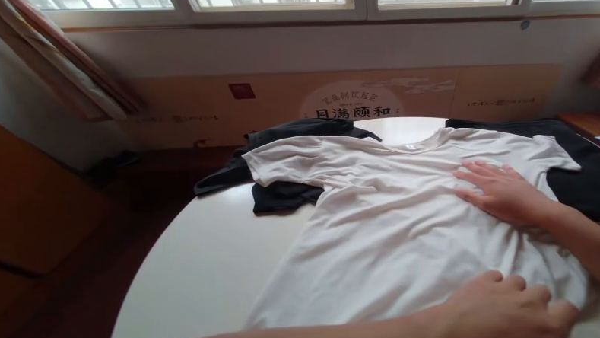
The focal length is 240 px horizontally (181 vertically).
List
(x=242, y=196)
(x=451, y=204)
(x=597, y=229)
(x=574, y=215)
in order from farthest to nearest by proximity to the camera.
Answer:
1. (x=242, y=196)
2. (x=451, y=204)
3. (x=574, y=215)
4. (x=597, y=229)

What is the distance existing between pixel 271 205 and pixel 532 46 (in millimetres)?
1498

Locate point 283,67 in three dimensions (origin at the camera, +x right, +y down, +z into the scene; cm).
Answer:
(-8.1, -65.7, 121.2)

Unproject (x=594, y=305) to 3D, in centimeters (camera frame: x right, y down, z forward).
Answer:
(29.5, 19.3, 19.0)

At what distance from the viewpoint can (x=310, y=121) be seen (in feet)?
1.847

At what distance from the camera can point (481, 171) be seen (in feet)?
1.129

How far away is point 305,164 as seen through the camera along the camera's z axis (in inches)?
18.99

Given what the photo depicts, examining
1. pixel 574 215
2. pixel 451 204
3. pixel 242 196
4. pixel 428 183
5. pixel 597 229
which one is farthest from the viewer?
pixel 242 196

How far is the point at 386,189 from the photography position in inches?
15.83

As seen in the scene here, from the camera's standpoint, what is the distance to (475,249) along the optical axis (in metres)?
0.270

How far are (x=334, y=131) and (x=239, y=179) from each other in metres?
0.227

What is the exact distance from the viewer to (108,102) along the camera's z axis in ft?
4.568

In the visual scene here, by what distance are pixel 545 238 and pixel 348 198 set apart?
0.285 metres

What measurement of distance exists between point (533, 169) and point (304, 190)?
0.402 m

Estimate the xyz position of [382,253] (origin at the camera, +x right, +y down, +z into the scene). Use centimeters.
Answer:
(10.6, 14.7, 31.5)

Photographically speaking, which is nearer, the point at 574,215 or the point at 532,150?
the point at 574,215

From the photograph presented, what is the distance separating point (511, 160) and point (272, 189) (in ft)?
1.452

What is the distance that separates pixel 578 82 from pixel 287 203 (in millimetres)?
1716

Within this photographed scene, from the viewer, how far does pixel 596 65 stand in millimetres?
784

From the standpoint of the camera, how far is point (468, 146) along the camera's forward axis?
16.66 inches

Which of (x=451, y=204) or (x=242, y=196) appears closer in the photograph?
(x=451, y=204)

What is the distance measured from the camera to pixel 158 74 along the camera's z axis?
129.1 centimetres
